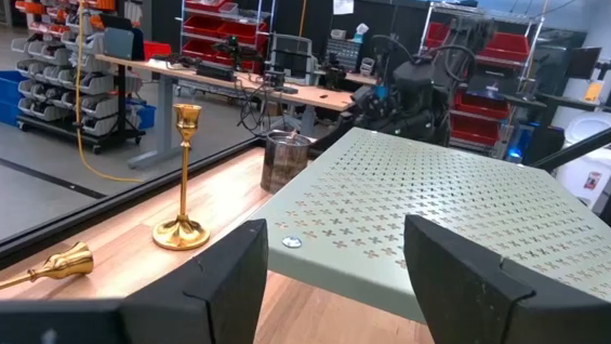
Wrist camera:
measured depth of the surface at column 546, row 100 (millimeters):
3458
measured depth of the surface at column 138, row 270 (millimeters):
363
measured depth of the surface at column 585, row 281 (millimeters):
192
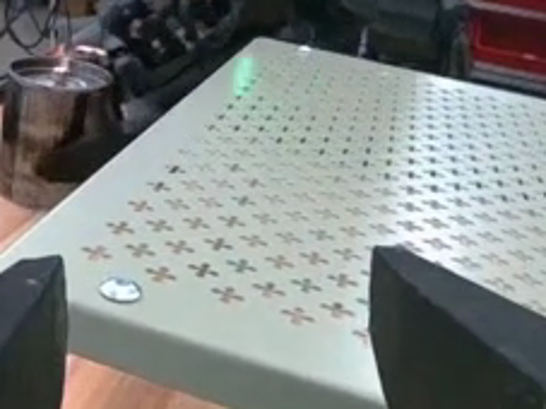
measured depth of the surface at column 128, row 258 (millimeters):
189
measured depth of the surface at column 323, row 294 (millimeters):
197
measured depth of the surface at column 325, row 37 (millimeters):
564
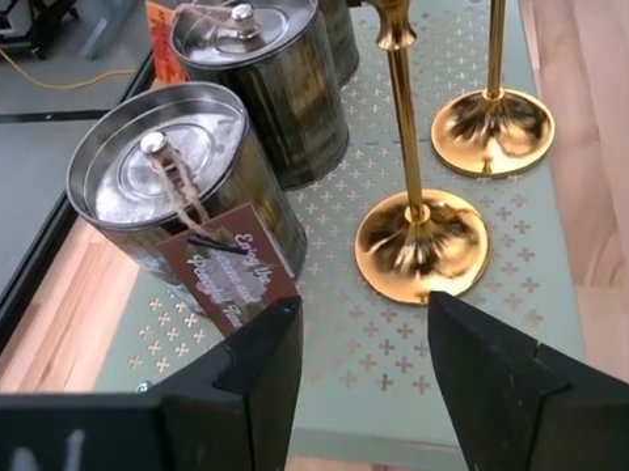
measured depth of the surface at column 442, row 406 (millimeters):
175
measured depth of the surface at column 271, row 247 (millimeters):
159
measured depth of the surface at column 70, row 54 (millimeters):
2700
